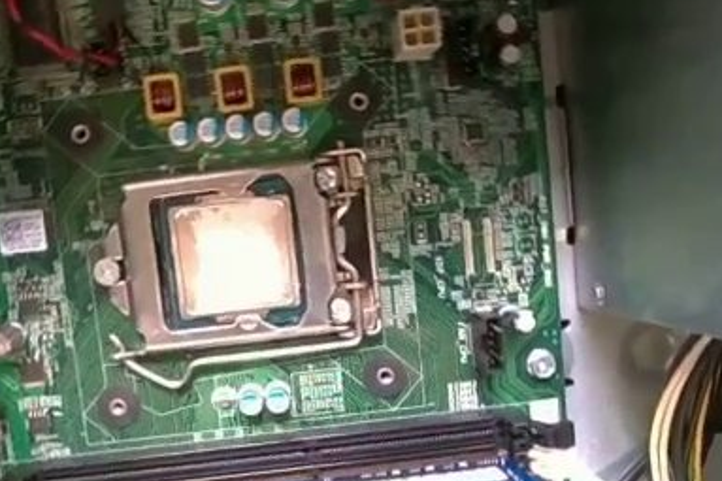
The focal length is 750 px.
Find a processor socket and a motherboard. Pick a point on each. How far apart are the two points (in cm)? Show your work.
Processor socket: pixel (244, 257), depth ≈ 19.9 cm
Motherboard: pixel (164, 148), depth ≈ 20.0 cm
Difference across the image ≈ 3.6 cm
Depth difference = 20.0 - 19.9 = 0.1 cm
Straight-line distance = sqrt(difference across the image^2 + depth difference^2) = sqrt(3.6^2 + 0.1^2) = 3.6 cm
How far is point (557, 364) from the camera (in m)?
0.208
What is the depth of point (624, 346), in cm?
21.7
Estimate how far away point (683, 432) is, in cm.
20.8
